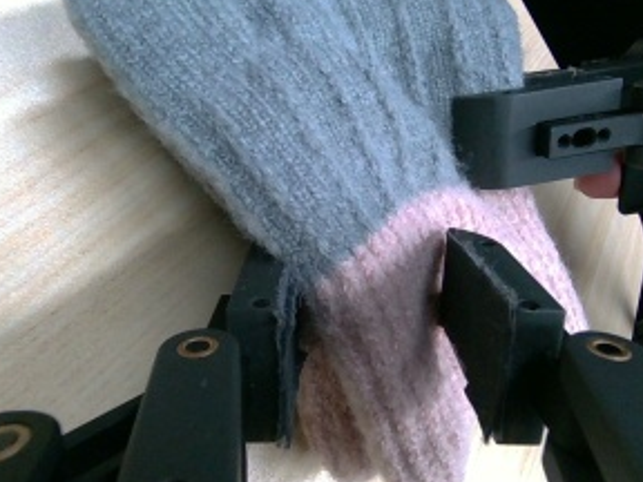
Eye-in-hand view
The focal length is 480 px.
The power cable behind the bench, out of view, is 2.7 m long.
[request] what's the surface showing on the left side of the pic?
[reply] It's a light wood-grain surface, like a tabletop.
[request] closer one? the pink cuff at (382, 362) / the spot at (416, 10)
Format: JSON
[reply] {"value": "pink cuff at (382, 362)"}
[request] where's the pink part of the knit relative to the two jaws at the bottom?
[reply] The pink part is between the two jaws.
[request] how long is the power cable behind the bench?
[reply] The power cable is 2.7 m long.
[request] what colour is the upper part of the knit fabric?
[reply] It's a bluish grey.
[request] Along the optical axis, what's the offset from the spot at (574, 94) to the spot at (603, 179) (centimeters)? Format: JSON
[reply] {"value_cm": 4.4}
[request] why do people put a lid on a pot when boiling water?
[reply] The lid traps heat so the water boils sooner.
